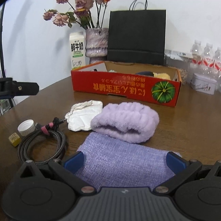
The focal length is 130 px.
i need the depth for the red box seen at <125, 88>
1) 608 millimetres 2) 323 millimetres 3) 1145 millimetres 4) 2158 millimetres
2

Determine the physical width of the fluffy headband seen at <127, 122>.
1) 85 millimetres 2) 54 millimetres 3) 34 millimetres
1

